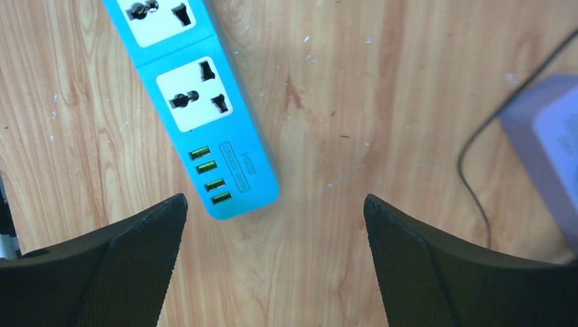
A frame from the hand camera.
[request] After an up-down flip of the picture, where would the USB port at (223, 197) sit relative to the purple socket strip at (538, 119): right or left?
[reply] left
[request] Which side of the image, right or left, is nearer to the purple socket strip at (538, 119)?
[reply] right
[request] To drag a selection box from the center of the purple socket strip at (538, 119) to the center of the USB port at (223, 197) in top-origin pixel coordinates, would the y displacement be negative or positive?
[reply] positive
